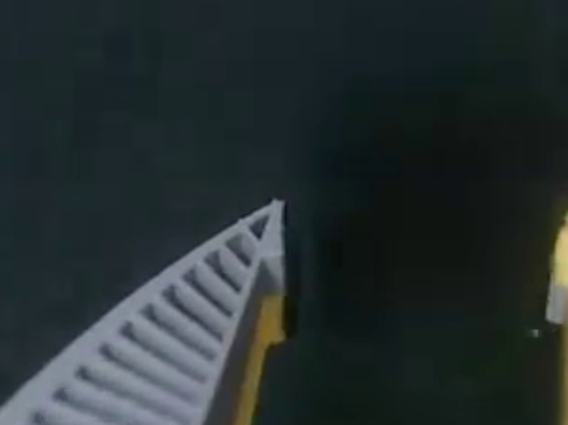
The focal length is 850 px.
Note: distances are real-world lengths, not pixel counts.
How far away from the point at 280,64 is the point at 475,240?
44mm

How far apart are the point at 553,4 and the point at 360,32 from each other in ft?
0.10

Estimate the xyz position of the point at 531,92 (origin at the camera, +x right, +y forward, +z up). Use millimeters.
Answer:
(40, 136, 19)

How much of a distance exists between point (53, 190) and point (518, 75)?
78 mm

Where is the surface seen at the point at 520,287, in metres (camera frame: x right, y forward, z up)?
(0.040, 0.142, -0.013)

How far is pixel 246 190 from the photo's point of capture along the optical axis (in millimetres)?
145

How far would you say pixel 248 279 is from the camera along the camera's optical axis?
0.360 ft

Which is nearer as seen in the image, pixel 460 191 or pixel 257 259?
pixel 257 259

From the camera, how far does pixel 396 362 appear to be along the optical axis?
148 millimetres

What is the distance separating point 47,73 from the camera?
146 millimetres

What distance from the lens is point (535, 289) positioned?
0.14 m

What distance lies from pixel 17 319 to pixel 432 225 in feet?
0.23

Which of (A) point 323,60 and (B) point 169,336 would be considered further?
(A) point 323,60

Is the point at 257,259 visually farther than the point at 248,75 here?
No

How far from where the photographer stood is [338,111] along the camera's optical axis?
14.1cm

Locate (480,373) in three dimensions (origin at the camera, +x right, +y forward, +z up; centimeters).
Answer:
(3.3, 14.6, -2.7)

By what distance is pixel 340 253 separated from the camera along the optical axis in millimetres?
145

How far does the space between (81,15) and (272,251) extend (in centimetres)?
5.7

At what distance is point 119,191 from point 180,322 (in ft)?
0.15

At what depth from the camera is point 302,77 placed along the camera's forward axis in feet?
0.46

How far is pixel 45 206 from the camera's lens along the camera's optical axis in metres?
0.15
